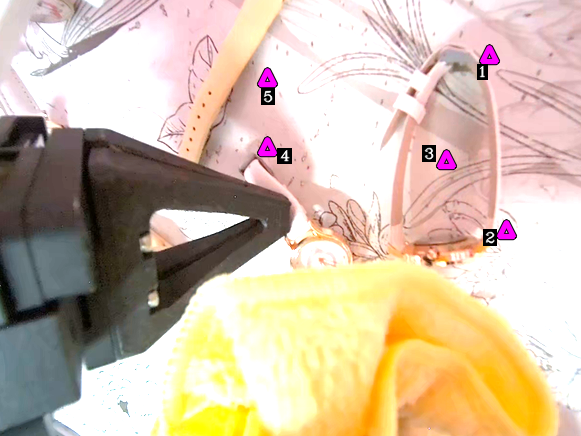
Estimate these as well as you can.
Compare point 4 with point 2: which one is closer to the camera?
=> point 2
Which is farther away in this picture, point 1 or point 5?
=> point 5
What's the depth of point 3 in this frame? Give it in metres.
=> 0.130 m
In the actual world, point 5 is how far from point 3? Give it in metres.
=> 0.091 m
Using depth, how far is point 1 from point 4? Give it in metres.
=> 0.104 m
